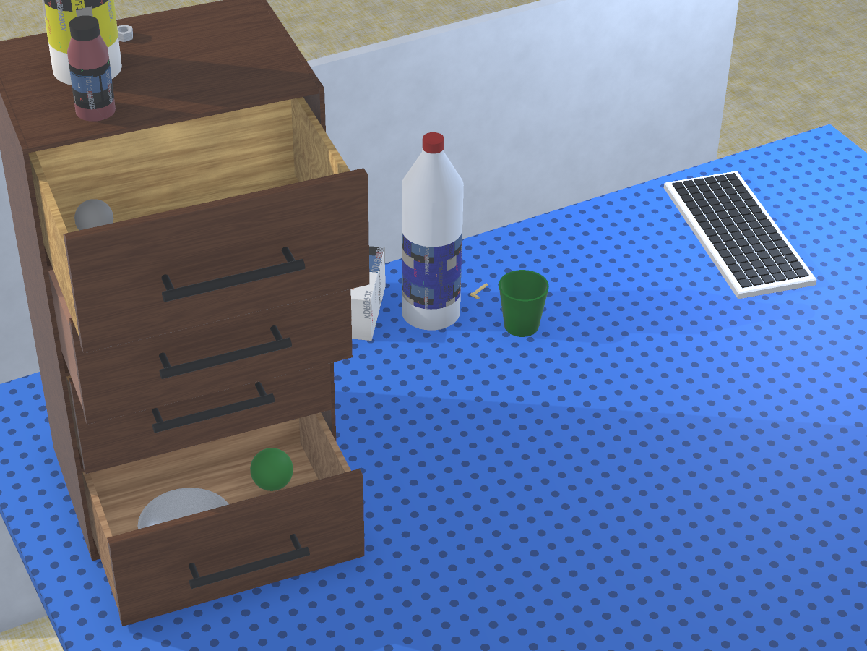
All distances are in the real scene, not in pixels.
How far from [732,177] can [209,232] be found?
1.316 meters

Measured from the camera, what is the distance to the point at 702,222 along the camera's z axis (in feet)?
9.007

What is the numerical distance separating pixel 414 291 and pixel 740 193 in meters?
0.623

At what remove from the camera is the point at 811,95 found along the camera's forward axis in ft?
15.238

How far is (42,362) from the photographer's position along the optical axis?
2.197 m

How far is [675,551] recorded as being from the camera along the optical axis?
2.225m

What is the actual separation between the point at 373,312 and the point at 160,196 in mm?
610

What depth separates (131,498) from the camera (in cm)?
227.4

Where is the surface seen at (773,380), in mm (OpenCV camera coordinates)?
(490, 79, 2483)

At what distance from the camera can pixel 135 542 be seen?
6.658 feet

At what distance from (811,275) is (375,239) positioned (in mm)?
805

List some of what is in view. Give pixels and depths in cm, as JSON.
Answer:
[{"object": "keyboard", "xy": [739, 235], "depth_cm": 272.0}, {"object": "bottle", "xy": [431, 239], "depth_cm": 245.1}]

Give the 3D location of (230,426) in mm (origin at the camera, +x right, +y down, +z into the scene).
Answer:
(-251, 125, 2134)

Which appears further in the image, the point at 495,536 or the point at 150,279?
the point at 495,536

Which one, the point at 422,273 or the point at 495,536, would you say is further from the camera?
the point at 422,273

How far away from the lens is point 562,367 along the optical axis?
249.8 centimetres

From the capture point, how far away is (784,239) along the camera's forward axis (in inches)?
107.05

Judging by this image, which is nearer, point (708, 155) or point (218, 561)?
point (218, 561)
